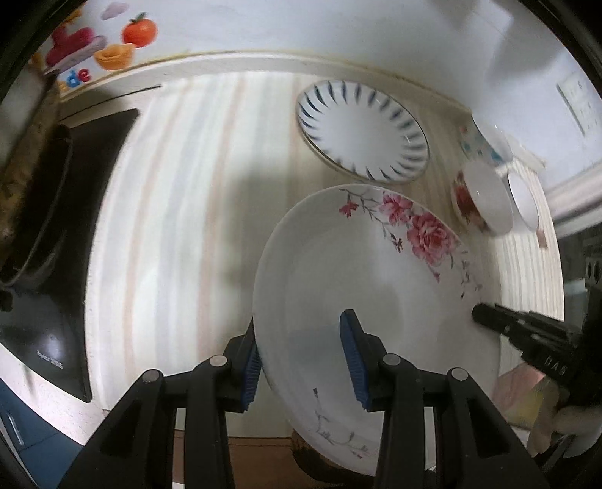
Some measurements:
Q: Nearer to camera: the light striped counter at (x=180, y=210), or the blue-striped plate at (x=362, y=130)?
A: light striped counter
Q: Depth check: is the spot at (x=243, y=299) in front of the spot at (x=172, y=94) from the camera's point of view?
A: Yes
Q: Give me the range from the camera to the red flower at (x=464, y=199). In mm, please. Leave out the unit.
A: 235
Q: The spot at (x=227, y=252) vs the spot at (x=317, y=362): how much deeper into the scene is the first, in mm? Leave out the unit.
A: 96
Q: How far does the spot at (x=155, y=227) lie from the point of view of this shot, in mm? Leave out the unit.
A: 214
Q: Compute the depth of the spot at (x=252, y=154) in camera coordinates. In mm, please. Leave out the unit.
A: 254
